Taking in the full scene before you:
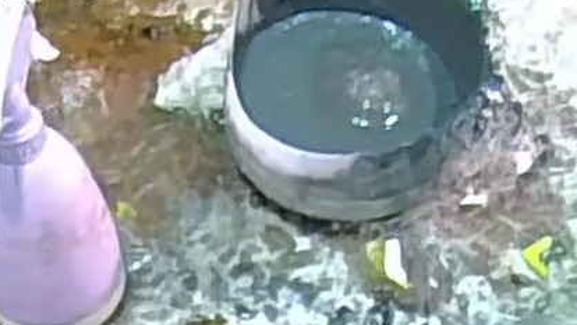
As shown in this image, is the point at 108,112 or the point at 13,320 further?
the point at 108,112

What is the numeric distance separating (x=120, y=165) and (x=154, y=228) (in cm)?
5.8

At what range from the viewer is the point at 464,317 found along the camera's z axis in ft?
2.231

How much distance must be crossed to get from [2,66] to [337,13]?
29.3cm

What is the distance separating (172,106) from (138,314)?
16.9cm

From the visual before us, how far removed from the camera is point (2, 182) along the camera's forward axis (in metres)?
0.573

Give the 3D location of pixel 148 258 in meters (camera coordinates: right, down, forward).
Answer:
(-0.092, 0.063, 0.695)

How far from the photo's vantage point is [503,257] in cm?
70.3

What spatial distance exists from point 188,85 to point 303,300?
0.627 feet

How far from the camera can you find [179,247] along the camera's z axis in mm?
702

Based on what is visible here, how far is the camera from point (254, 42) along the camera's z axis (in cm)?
73.8

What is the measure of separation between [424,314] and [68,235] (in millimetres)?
235

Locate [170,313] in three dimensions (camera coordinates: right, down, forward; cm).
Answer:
(-7.5, 9.6, 67.7)

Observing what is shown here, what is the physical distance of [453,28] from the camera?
723 mm

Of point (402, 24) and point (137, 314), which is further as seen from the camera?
point (402, 24)

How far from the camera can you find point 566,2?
2.705 ft

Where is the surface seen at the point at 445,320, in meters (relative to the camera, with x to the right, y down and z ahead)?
(0.101, 0.102, 0.678)

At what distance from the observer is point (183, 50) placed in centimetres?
80.0

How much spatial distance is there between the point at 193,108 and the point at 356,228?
15.3cm

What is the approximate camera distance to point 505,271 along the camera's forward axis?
69.7cm
